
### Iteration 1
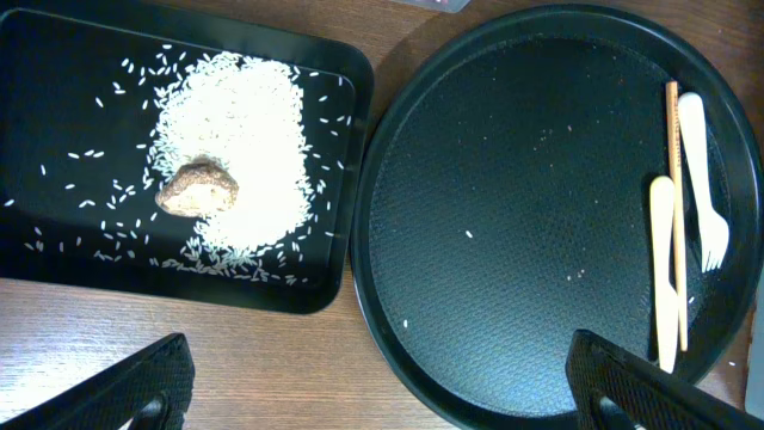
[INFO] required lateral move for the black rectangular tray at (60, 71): Left.

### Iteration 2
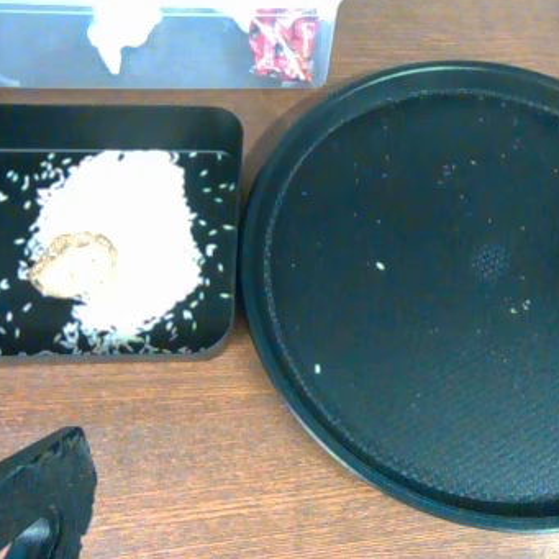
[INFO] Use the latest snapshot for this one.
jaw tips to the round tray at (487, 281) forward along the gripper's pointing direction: 10.9 inches.
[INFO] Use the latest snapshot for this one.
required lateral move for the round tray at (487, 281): Right.
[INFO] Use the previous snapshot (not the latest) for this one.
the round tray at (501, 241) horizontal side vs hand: Right.
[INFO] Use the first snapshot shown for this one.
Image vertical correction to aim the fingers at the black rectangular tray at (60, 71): Up.
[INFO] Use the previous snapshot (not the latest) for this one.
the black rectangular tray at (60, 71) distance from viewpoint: 10.7 inches.
